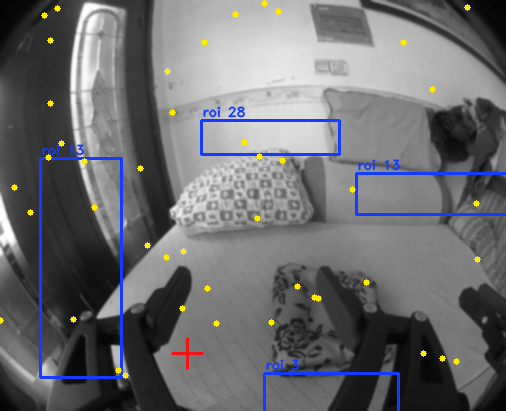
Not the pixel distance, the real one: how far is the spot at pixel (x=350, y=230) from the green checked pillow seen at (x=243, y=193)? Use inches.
16.9 in.

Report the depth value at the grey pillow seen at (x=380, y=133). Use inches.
27.8 in.

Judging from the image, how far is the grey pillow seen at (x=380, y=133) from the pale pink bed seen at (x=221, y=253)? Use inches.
34.2 in.

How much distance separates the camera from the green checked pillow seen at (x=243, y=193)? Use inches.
27.2 in.

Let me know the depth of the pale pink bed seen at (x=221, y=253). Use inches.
24.6 in.

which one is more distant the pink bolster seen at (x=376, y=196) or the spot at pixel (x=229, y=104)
The spot at pixel (x=229, y=104).

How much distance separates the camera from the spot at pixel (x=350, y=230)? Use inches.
26.8 in.

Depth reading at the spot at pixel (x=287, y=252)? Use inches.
23.6 in.

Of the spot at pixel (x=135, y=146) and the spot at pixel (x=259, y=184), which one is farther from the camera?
The spot at pixel (x=135, y=146).

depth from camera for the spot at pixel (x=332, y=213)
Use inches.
30.3 in.

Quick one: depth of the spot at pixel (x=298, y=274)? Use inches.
17.0 in.

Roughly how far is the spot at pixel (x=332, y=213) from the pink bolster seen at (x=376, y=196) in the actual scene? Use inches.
8.5 in.

